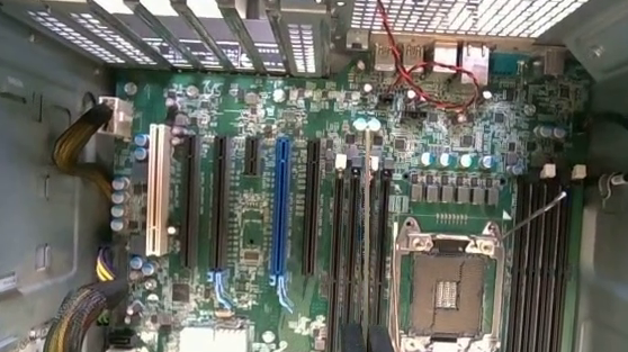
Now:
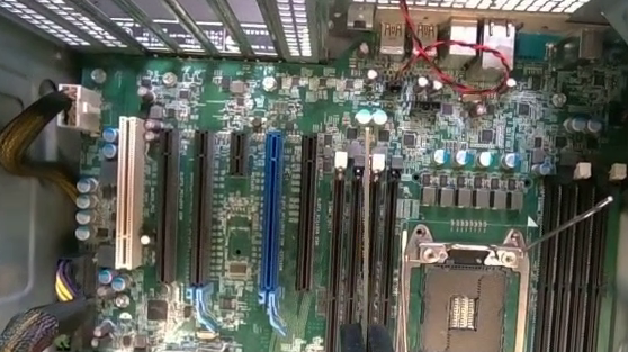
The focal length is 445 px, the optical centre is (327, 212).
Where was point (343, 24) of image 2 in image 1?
[343, 45]
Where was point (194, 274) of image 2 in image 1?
[213, 261]
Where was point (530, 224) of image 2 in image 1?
[505, 217]
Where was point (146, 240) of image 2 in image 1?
[173, 230]
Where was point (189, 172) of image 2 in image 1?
[209, 172]
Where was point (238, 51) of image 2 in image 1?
[251, 67]
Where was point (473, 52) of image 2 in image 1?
[452, 71]
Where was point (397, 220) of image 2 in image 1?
[389, 214]
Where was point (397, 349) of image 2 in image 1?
[390, 328]
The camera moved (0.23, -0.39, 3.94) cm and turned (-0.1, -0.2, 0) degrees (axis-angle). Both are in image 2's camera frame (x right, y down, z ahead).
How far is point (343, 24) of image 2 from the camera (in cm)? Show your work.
Match in image 1: (343, 45)
Lens distortion: small
Corrected for the turn = (343, 45) rotated by (0.1, 0.2, 0) degrees = (345, 44)
Shift in y = 44 − 24 = 20 px
Pixels from centre = 44 − 212 = -168 px
Depth = (focal length × move down − pixels from centre × move ahead) / shift = (445 × (-0.39) − (-168) × 3.94) / 20 = (-173.55 − (-661.92)) / 20 = 488.37 / 20 = 24.4 cm
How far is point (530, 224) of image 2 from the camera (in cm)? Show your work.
Match in image 1: (505, 217)
Lens distortion: small
Corrected for the turn = (505, 217) rotated by (0.1, 0.2, 0) degrees = (507, 216)
Shift in x = 507 − 530 = -23 px
Pixels from centre = 507 − 327 = 180 px
Depth = (focal length × move right − pixels from centre × move ahead) / shift = (445 × 0.23 − 180 × 3.94) / (-23) = (102.35 − 709.2) / (-23) = -606.85 / (-23) = 26.4 cm
